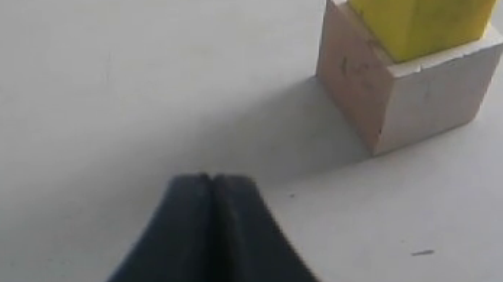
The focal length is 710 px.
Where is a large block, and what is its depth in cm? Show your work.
Location: (410, 84)
Endpoints: (318, 62), (481, 102)
Size in the image = √((481 − 318)² + (102 − 62)²) = 168 px
Actual size ≈ 10.9 cm
Depth = focal length × actual size ÷ size in the image = 710 × 10.9 ÷ 168 = 46.1 cm
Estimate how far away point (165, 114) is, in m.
0.49
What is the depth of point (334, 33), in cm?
46.9
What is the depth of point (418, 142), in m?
0.48
